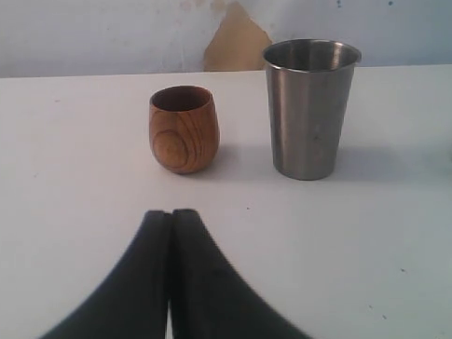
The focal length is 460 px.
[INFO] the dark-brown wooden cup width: 70 mm
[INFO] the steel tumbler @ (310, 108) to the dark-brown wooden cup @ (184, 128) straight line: 118 mm
